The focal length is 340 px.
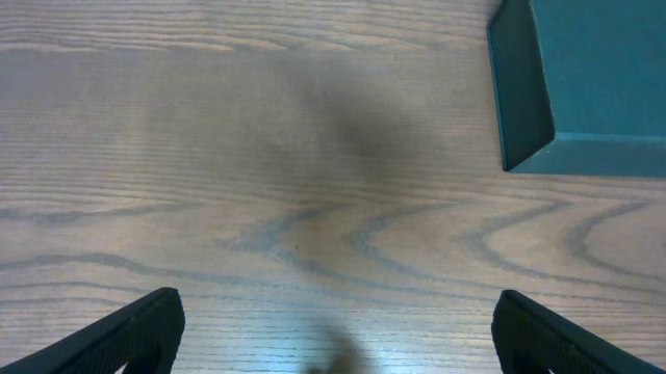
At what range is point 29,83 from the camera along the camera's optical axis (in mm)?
371

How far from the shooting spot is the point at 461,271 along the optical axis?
31.3 cm

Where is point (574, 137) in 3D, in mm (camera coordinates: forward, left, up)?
(261, -187, 39)

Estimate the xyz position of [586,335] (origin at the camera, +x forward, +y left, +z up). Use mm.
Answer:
(67, -50, -29)

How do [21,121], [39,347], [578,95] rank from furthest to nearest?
1. [21,121]
2. [39,347]
3. [578,95]

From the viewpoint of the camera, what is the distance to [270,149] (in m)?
0.35

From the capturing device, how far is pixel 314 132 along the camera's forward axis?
0.35 metres

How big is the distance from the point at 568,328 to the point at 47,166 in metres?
0.44

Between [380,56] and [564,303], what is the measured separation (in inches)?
12.12

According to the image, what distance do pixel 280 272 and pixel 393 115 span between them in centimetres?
19.7

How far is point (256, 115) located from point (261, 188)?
0.266 ft

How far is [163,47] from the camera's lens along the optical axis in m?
0.38

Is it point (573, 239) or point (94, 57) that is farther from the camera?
point (94, 57)

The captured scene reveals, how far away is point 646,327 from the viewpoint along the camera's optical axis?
29.8cm

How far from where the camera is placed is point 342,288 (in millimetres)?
309

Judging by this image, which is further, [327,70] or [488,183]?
[327,70]

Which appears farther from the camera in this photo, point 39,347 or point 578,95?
point 39,347

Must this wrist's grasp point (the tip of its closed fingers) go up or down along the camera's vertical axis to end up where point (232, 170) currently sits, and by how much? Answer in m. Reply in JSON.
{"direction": "up", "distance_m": 0.050}

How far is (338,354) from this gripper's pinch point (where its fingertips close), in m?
0.23

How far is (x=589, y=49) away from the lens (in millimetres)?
279

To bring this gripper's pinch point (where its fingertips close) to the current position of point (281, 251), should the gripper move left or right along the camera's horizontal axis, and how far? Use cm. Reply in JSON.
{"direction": "left", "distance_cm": 5.0}

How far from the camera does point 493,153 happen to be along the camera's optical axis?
0.35 meters

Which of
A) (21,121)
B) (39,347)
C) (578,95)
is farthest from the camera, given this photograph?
(21,121)

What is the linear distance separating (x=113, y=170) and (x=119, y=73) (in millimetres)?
116

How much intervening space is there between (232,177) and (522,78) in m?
0.29

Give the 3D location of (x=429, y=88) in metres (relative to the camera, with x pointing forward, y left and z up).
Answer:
(0.367, -0.102, 0.107)

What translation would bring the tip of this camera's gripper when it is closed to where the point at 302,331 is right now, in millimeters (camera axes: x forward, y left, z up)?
(203, 29, -95)
